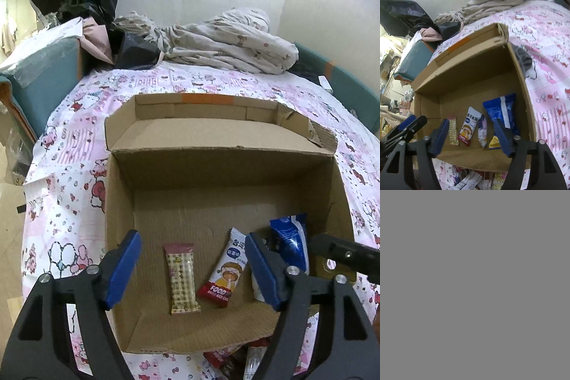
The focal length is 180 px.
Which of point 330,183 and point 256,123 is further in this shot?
point 256,123

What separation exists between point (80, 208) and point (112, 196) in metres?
0.158

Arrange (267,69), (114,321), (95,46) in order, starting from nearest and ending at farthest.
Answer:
(114,321)
(95,46)
(267,69)

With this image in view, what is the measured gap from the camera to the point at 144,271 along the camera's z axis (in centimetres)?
21.3

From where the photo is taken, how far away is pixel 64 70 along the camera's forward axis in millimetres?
393

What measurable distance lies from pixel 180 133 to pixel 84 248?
0.700 ft

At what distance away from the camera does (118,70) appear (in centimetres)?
58.2

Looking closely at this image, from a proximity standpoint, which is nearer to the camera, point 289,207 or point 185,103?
point 289,207

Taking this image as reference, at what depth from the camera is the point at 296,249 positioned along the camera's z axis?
0.676 feet

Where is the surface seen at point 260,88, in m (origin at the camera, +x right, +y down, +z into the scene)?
(0.267, -0.386, 0.573)

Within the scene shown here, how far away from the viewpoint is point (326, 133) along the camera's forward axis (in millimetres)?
206

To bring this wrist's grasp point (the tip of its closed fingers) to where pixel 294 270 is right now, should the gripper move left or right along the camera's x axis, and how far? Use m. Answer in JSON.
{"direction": "right", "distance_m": 0.049}

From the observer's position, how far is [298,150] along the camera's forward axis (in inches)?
7.04

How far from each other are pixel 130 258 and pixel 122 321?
0.267ft

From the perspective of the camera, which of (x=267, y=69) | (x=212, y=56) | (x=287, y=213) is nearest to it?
(x=287, y=213)

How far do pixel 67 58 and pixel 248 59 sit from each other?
0.806m

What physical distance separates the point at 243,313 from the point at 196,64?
895mm

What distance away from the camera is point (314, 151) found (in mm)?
185

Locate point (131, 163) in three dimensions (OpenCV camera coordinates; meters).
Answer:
(-0.059, -0.026, 0.173)

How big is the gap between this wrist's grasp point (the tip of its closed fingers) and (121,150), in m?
0.097

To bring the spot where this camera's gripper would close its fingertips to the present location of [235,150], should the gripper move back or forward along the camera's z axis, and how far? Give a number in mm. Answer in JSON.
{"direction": "forward", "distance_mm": 40}

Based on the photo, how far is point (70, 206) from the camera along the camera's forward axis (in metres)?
0.257

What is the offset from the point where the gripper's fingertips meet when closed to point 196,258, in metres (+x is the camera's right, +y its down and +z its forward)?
(0.007, 0.057, 0.095)

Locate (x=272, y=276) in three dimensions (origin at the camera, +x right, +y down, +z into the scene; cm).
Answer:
(3.8, 4.1, 7.1)

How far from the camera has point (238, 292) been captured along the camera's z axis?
211 millimetres

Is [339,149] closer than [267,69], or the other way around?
[339,149]

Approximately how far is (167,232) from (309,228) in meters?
0.227
